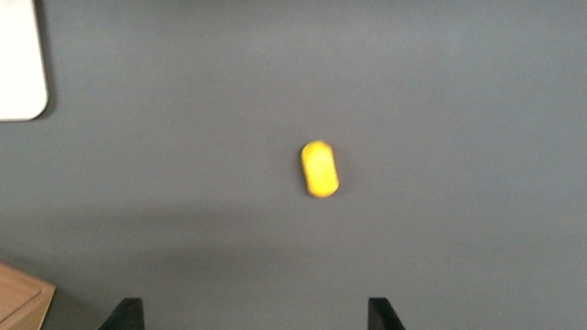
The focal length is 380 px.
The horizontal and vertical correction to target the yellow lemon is 7.2 cm right and 1.2 cm up.
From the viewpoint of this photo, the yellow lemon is 54.0 cm away.
